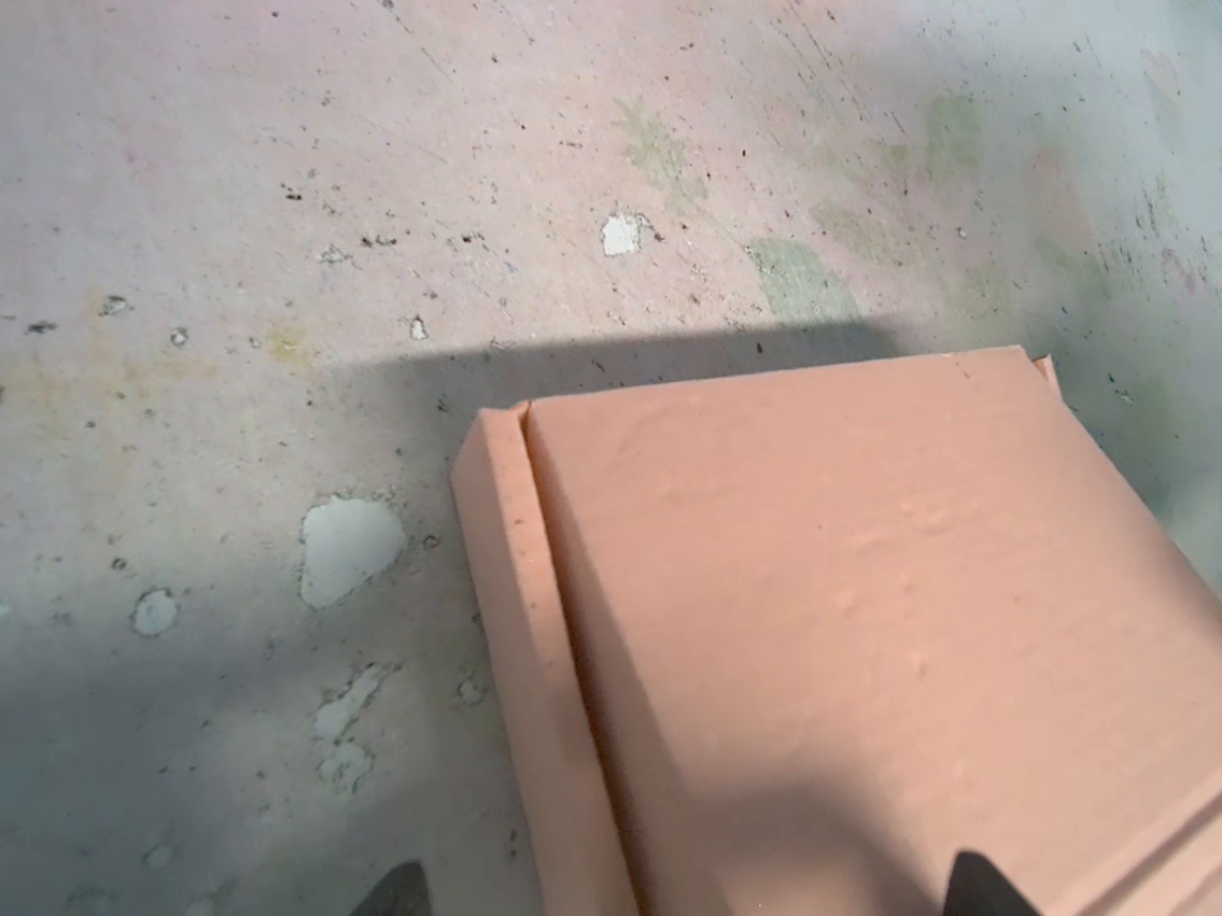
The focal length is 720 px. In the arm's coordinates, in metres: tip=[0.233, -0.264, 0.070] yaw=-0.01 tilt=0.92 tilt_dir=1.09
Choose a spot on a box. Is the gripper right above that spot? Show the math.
Box: at (864, 643)
Going straight down, the gripper lands at: (672, 891)
Gap right in the picture ~ 0.037 m
Gap up in the picture ~ 0.030 m
Picture right, in the arm's axes = (cos(yaw), sin(yaw)) = (cos(-0.01), sin(-0.01)) = (1.000, -0.010)
Picture up, in the arm's axes = (-sin(yaw), cos(yaw)) = (0.010, 1.000)
Move = gap right * picture right + gap up * picture up = 0.037 * (1.000, -0.010) + 0.030 * (0.010, 1.000) = (0.037, 0.030) m
New position = tip + move = (0.233, -0.264) + (0.037, 0.030) = (0.270, -0.234) m
Distance to move = sqrt(0.037**2 + 0.030**2) = 0.048 m
Lined up (within 0.02 m)? 0.048 >= 0.02, so no
